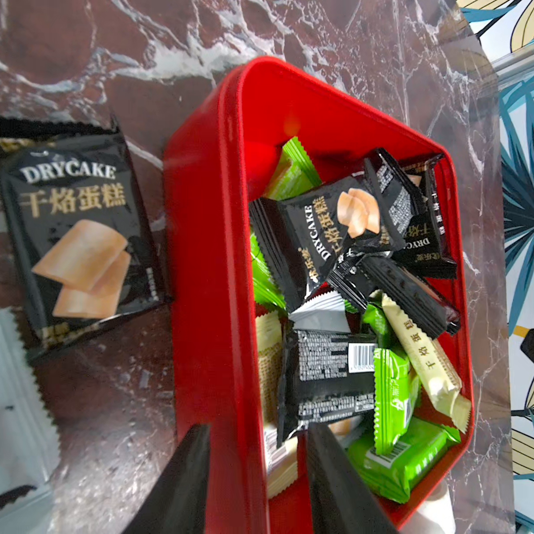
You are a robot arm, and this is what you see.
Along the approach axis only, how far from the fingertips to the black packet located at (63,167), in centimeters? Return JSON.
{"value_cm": 3.9}
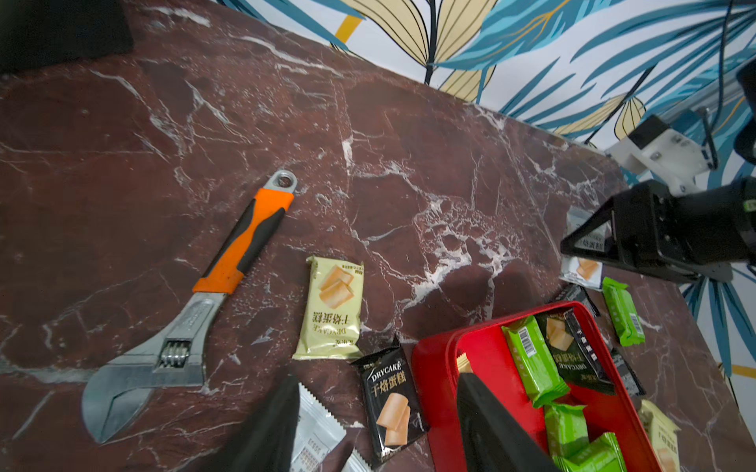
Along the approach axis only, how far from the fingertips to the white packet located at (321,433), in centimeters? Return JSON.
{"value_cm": 4.2}
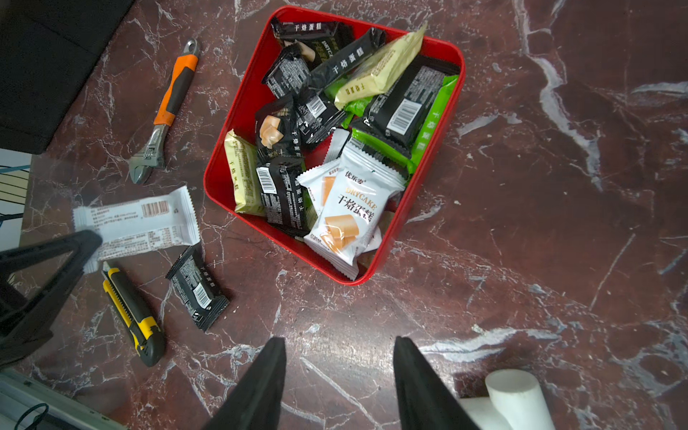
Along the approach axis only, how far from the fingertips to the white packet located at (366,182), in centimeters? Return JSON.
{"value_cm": 11.2}
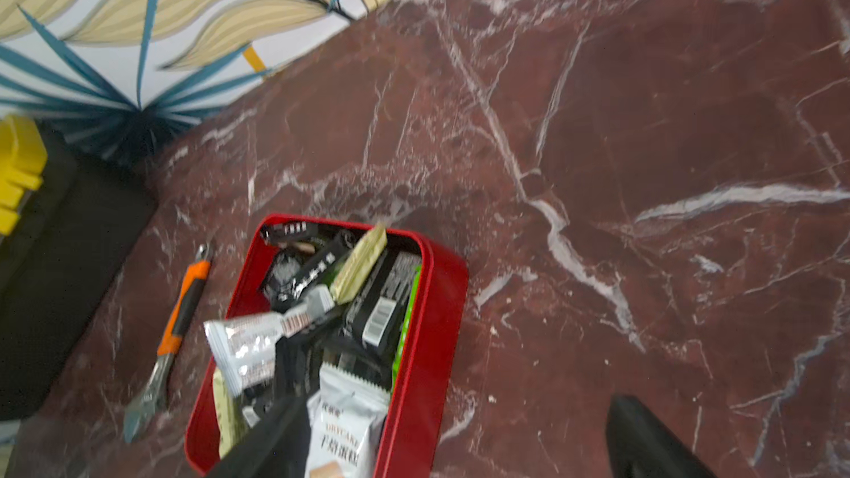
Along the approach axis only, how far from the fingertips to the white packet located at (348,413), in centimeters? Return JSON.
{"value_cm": 9.1}
